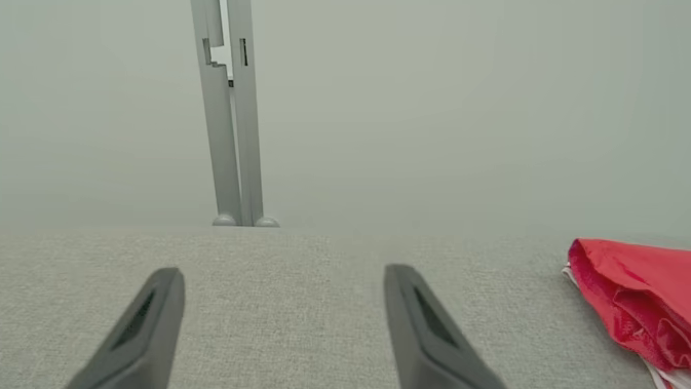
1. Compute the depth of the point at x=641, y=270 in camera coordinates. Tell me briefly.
About 34.7 cm from the camera.
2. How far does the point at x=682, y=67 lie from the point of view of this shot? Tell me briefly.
Roughly 69.9 cm from the viewpoint.
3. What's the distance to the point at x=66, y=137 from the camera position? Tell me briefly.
Looks like 74.3 cm.
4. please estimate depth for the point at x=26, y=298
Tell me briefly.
About 33.5 cm from the camera.
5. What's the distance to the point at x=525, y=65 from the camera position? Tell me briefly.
Maybe 69.6 cm.
